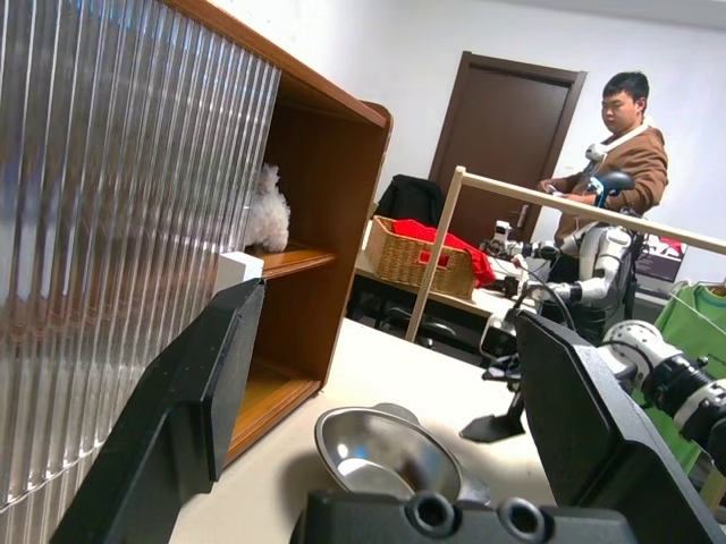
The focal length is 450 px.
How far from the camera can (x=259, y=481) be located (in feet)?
1.25

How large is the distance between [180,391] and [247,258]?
216 mm

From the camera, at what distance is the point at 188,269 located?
25.3 cm

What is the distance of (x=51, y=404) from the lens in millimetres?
200

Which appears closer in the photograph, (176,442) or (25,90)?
(176,442)

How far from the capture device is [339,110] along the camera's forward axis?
402 mm

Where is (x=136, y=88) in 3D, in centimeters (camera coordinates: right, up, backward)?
(-9.6, 7.9, -18.8)

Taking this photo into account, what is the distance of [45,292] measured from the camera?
18.2cm

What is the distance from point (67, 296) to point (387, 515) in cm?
18.8

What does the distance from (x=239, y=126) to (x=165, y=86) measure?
0.06 m

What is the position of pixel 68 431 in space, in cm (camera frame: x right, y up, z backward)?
(-14.1, -7.6, -21.2)

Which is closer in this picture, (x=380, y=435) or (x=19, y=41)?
(x=19, y=41)

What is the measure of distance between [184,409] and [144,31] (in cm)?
17.7

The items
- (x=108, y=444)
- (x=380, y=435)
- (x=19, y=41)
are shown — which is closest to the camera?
(x=108, y=444)

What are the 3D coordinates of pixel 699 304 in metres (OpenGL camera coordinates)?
(0.828, -0.075, -1.080)

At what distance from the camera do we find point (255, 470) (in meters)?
0.39

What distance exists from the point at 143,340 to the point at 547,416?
0.21m

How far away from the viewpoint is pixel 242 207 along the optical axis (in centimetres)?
28.0

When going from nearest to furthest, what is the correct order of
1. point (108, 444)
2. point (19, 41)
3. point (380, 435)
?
point (108, 444), point (19, 41), point (380, 435)

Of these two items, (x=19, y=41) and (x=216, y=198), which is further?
(x=216, y=198)

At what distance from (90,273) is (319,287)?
0.32 m

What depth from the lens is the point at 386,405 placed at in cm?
48.4

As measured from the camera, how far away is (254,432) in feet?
1.37
